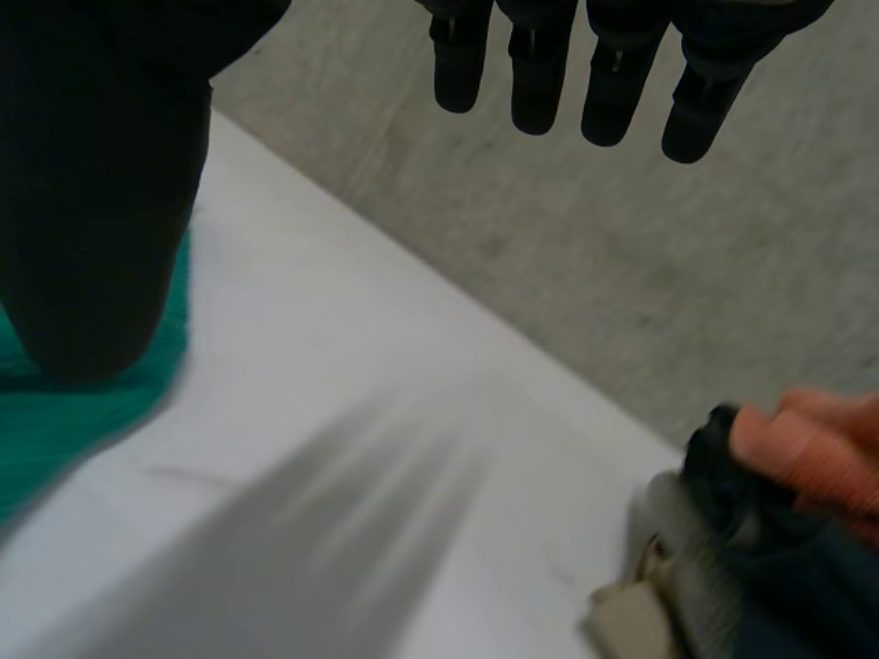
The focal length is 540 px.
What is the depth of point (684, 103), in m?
0.084
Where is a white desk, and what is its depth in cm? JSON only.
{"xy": [339, 409], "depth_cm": 33.1}
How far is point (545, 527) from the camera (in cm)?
34.9
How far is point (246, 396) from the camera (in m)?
0.293
